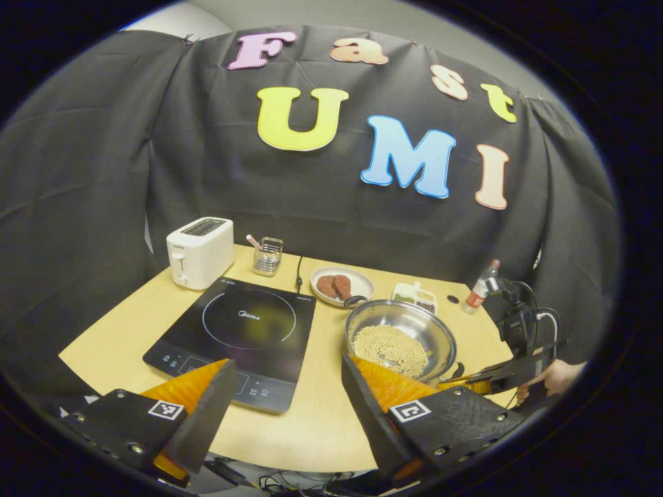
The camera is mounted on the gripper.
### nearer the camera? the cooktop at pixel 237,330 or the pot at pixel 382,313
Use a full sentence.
Comparing how far the cooktop at pixel 237,330 and the pot at pixel 382,313 are from the camera, the nearer is the cooktop.

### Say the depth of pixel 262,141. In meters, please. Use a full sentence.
The depth of pixel 262,141 is 0.667 m.

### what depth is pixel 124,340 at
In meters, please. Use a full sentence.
From the lens, pixel 124,340 is about 0.286 m away.

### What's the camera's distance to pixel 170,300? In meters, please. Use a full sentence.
Pixel 170,300 lies at roughly 0.458 m from the camera.

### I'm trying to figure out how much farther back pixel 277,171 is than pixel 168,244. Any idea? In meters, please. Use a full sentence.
The depth of pixel 277,171 exceeds that of pixel 168,244 by 0.255 m.

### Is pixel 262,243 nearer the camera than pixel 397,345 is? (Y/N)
N

